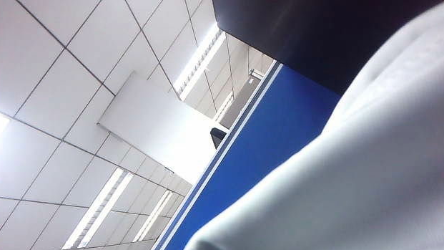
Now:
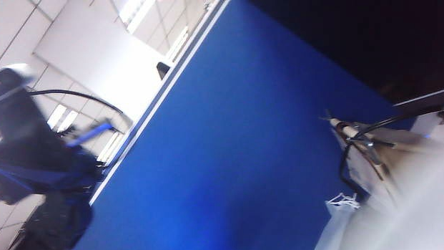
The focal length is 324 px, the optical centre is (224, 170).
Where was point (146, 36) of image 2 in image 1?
[195, 102]
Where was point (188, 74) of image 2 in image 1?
[242, 139]
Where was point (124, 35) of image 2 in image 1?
[176, 103]
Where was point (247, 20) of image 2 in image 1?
[296, 87]
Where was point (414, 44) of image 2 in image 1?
out of view
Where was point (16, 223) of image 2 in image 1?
out of view
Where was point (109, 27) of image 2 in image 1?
[163, 97]
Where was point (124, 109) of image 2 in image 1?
[176, 169]
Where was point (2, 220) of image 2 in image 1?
out of view
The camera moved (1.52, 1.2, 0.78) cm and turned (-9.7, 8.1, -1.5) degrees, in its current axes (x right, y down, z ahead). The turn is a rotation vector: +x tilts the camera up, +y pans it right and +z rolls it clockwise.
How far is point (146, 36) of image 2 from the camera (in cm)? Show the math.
In image 1: (195, 102)
Lens distortion: small
Corrected for the turn = (195, 102) rotated by (9.7, -8.1, 1.5) degrees = (148, 38)
Disparity in x = 148 − 146 = 2 px, too small to triangulate
Depth ≈ 343.4 cm
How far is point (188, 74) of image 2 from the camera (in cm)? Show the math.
In image 1: (242, 139)
Lens distortion: small
Corrected for the turn = (242, 139) rotated by (9.7, -8.1, 1.5) degrees = (197, 82)
Disparity in x = 197 − 188 = 9 px, too small to triangulate
Depth ≈ 57.4 cm
